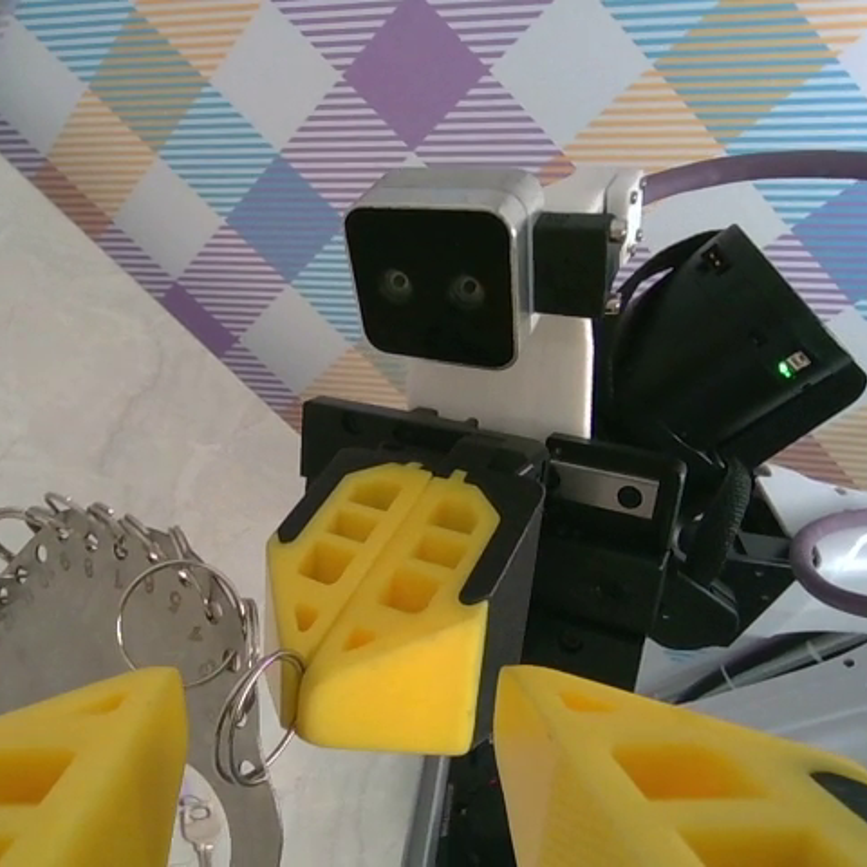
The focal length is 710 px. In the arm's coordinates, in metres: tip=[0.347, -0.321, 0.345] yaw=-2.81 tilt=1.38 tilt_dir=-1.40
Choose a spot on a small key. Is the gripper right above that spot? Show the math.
Small key: at (197, 820)
Where the gripper would land: below the image
Gap right in the image ~ 0.159 m
Gap up in the image ~ 0.119 m
Image right, in the arm's axes = (cos(yaw), sin(yaw)) = (cos(-2.81), sin(-2.81)) = (-0.946, -0.326)
Image up, in the arm's axes = (-sin(yaw), cos(yaw)) = (0.326, -0.946)
Move = gap right * image right + gap up * image up = 0.159 * (-0.946, -0.326) + 0.119 * (0.326, -0.946) = (-0.112, -0.164) m
Goal = tip + move = (0.347, -0.321) + (-0.112, -0.164) = (0.235, -0.485) m
Distance to move = sqrt((-0.112)**2 + (-0.164)**2) = 0.199 m
Lined up (within 0.02 m)? 0.199 >= 0.02, so no
